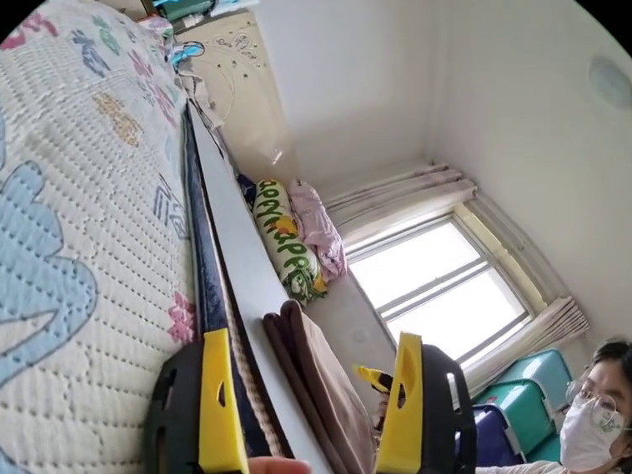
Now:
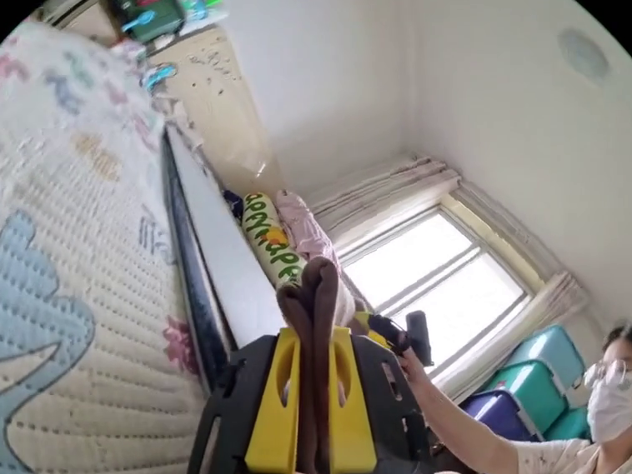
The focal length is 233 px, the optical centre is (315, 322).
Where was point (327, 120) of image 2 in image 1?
[349, 116]
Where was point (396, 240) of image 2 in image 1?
[404, 243]
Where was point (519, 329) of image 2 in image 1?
[516, 347]
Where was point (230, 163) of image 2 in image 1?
[247, 148]
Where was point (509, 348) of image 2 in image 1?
[504, 365]
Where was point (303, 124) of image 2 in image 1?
[325, 117]
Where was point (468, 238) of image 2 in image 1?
[477, 251]
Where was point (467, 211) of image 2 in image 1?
[479, 223]
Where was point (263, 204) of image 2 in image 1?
[276, 192]
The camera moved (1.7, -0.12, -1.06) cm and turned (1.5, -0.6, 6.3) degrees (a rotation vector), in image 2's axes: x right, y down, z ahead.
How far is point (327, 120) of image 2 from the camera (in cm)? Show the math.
Match in image 1: (349, 116)
Lens distortion: too large to triangulate
Depth ≈ 223.8 cm
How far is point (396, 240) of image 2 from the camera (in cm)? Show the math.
Match in image 1: (404, 243)
Lens distortion: too large to triangulate
Depth ≈ 292.4 cm
